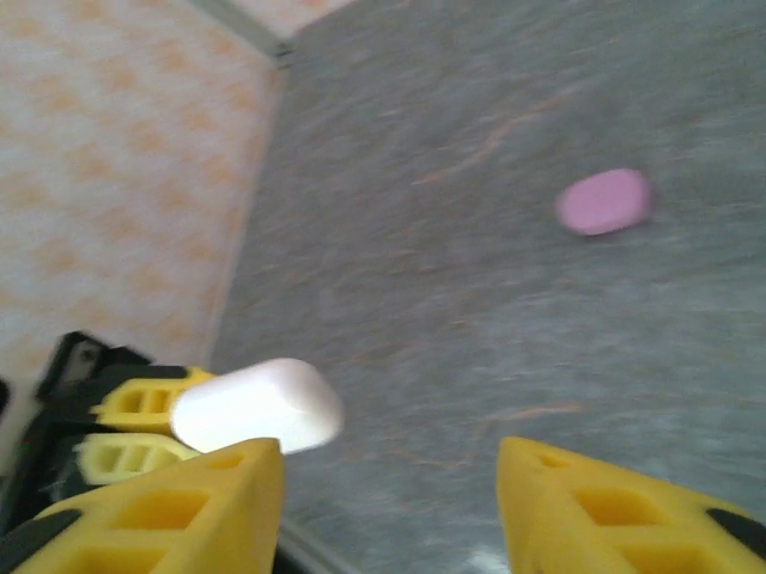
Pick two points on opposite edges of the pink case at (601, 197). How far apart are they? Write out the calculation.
Physical size ≈ 4.6 cm
Endpoints: (595, 173), (611, 232)
Apparent size = √((611 - 595)² + (232 - 173)²) = 61 px
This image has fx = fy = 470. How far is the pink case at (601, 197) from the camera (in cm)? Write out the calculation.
Depth = focal length · physical size / apparent size = 470 · 4.6 / 61 = 35.4 cm
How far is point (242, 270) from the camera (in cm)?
72.4
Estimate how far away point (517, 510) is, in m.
0.081
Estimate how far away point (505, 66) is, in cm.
46.9
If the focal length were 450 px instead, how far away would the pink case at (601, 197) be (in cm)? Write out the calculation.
Depth = focal length · physical size / apparent size = 450 · 4.6 / 61 = 33.9 cm
